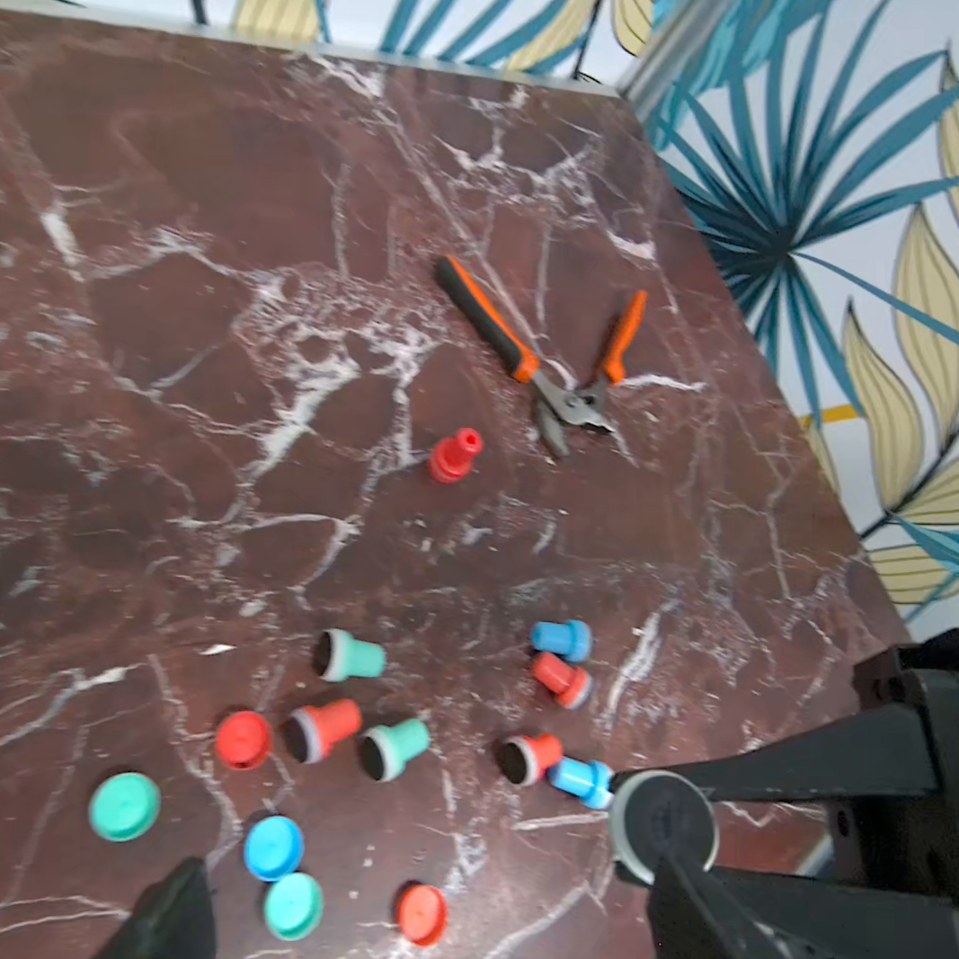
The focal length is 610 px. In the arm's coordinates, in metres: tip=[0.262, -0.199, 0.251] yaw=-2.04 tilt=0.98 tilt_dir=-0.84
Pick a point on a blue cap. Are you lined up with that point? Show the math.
Blue cap: pixel (276, 837)
Where the gripper would land if lowered vertically: (199, 840)
Offset right in the image ≈ 0.035 m
Offset up in the image ≈ 0.001 m
Image right, in the arm's axes = (cos(yaw), sin(yaw)) = (cos(-2.04), sin(-2.04)) = (-0.452, -0.892)
Image up, in the arm's axes = (-sin(yaw), cos(yaw)) = (0.892, -0.452)
Move = offset right · image right + offset up · image up = 0.035 · (-0.452, -0.892) + 0.001 · (0.892, -0.452) = (-0.015, -0.032) m
Target = tip + move = (0.262, -0.199) + (-0.015, -0.032) = (0.247, -0.231) m
Distance to move = √((-0.015)² + (-0.032)²) = 0.035 m
Lined up (within 0.02 m)? 0.035 ≥ 0.02, so no
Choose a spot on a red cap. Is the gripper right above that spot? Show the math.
Red cap: pixel (246, 739)
Where the gripper would land if lowered vertically: (199, 840)
Offset right in the image ≈ 0.016 m
Offset up in the image ≈ 0.044 m
Image right, in the arm's axes = (cos(yaw), sin(yaw)) = (cos(-2.04), sin(-2.04)) = (-0.452, -0.892)
Image up, in the arm's axes = (-sin(yaw), cos(yaw)) = (0.892, -0.452)
Move = offset right · image right + offset up · image up = 0.016 · (-0.452, -0.892) + 0.044 · (0.892, -0.452) = (0.032, -0.034) m
Target = tip + move = (0.262, -0.199) + (0.032, -0.034) = (0.294, -0.233) m
Distance to move = √(0.032² + (-0.034)²) = 0.047 m
Lined up (within 0.02 m)? 0.047 ≥ 0.02, so no
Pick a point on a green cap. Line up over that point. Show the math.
Green cap: pixel (126, 799)
Where the gripper would land if lowered vertically: (199, 840)
Offset right in the image ≈ -0.035 m
Offset up in the image ≈ 0.017 m
Image right, in the arm's axes = (cos(yaw), sin(yaw)) = (cos(-2.04), sin(-2.04)) = (-0.452, -0.892)
Image up, in the arm's axes = (-sin(yaw), cos(yaw)) = (0.892, -0.452)
Move = offset right · image right + offset up · image up = -0.035 · (-0.452, -0.892) + 0.017 · (0.892, -0.452) = (0.031, 0.024) m
Target = tip + move = (0.262, -0.199) + (0.031, 0.024) = (0.293, -0.175) m
Distance to move = √(0.031² + 0.024²) = 0.039 m
Already lined up (within 0.02 m)? 0.039 ≥ 0.02, so no
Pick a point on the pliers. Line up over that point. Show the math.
Pliers: pixel (563, 406)
Where the gripper would land if lowered vertically: (199, 840)
Offset right in the image ≈ 0.231 m
Offset up in the image ≈ 0.291 m
Image right, in the arm's axes = (cos(yaw), sin(yaw)) = (cos(-2.04), sin(-2.04)) = (-0.452, -0.892)
Image up, in the arm's axes = (-sin(yaw), cos(yaw)) = (0.892, -0.452)
Move = offset right · image right + offset up · image up = 0.231 · (-0.452, -0.892) + 0.291 · (0.892, -0.452) = (0.155, -0.338) m
Target = tip + move = (0.262, -0.199) + (0.155, -0.338) = (0.417, -0.537) m
Distance to move = √(0.155² + (-0.338)²) = 0.372 m
Already lined up (within 0.02 m)? 0.372 ≥ 0.02, so no
